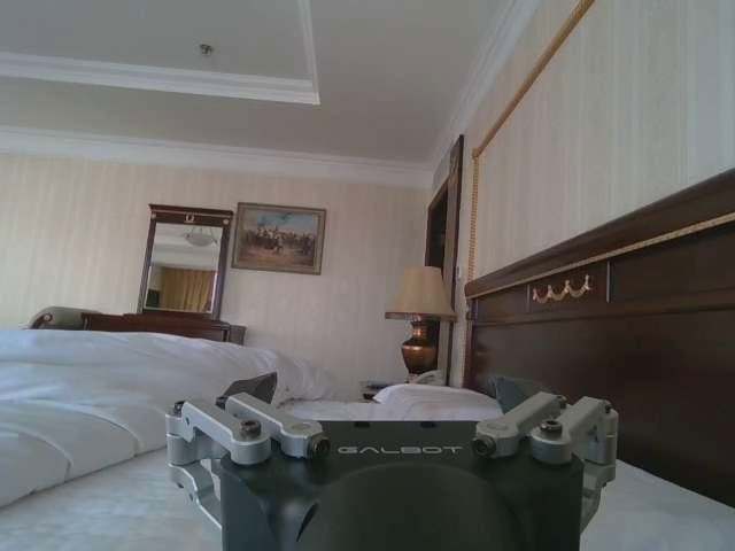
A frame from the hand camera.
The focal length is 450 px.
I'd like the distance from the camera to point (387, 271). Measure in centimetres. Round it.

Roughly 404 cm

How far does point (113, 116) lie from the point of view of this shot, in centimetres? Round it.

Roughly 363 cm

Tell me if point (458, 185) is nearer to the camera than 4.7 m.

Yep

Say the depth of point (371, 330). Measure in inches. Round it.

Roughly 156 in

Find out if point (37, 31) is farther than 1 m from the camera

Yep

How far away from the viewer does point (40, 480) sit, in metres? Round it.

Roughly 0.71 m

